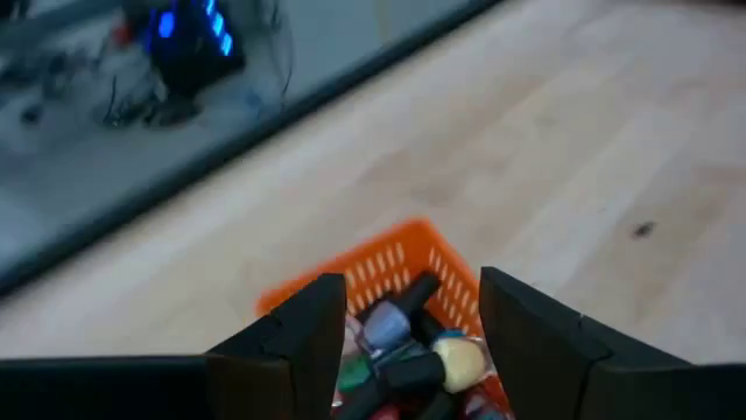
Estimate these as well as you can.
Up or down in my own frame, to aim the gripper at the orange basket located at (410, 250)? down
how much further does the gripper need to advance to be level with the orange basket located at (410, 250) 120 millimetres
